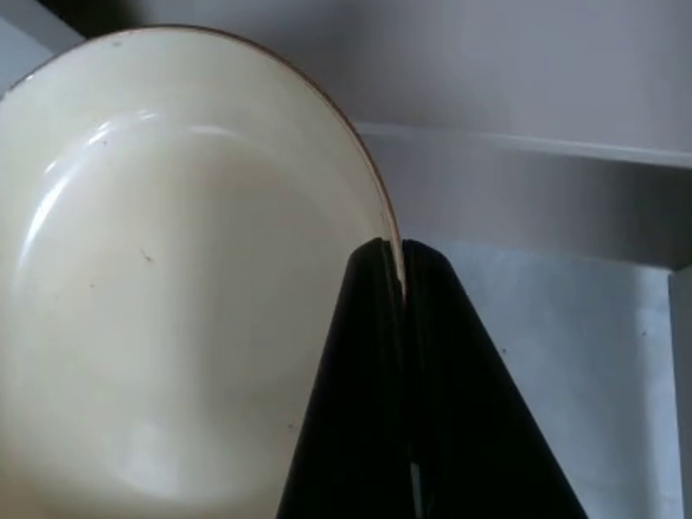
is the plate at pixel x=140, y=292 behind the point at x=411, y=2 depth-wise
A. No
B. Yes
A

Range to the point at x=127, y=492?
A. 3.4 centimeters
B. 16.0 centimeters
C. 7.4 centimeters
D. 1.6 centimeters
B

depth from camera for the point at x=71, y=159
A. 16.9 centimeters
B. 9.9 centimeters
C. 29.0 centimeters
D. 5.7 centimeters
A

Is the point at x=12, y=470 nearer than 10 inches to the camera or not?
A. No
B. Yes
B

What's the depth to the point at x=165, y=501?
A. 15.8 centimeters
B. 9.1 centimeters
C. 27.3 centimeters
A

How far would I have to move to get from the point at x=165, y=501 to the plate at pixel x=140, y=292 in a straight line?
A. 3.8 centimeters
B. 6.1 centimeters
B

